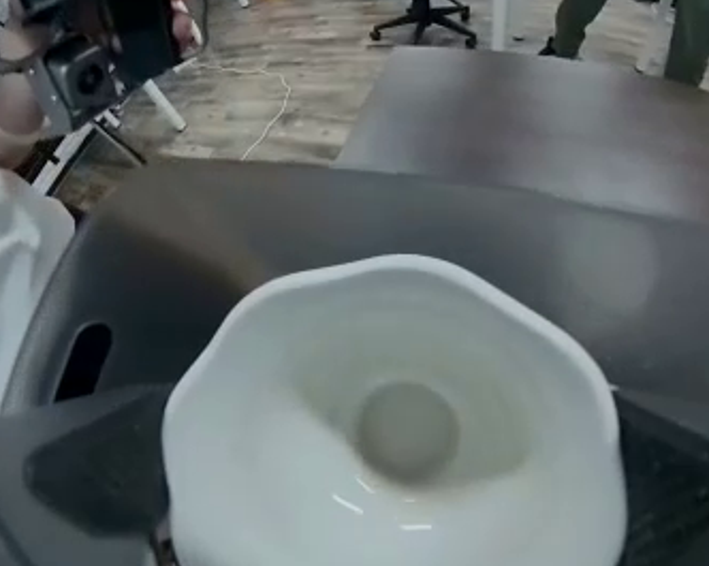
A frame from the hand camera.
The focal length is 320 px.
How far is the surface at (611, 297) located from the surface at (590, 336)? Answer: The segment joining the surface at (611, 297) and the surface at (590, 336) has a length of 4.8 centimeters.
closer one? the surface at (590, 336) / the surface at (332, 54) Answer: In the depth comparison of the surface at (590, 336) and the surface at (332, 54), the closer one is the surface at (590, 336).
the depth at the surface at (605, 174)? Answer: In this image, the depth of the surface at (605, 174) is roughly 30.9 centimeters.
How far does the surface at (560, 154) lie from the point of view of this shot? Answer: Judging by eye, the surface at (560, 154) is 33.3 centimeters from the camera.
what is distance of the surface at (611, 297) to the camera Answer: The z-distance from the camera to the surface at (611, 297) is 26.8 centimeters.
